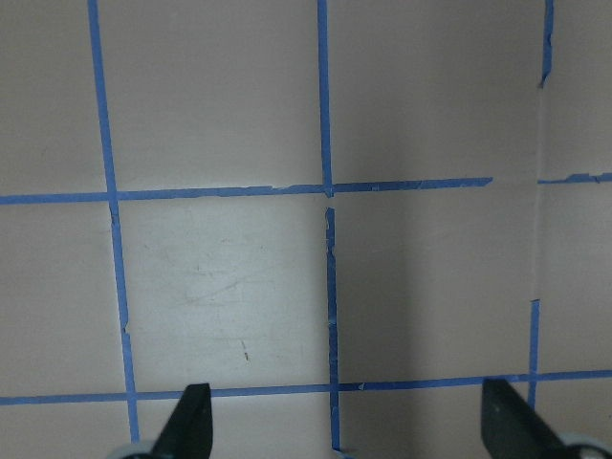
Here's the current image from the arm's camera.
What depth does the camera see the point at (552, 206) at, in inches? 20.0 inches
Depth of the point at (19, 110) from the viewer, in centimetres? 47.6 centimetres
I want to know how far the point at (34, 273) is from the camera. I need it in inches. 19.7 inches
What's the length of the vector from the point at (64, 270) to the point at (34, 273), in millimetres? 34 millimetres
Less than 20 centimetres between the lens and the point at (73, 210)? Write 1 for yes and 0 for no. 0
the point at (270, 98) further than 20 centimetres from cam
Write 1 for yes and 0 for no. 1
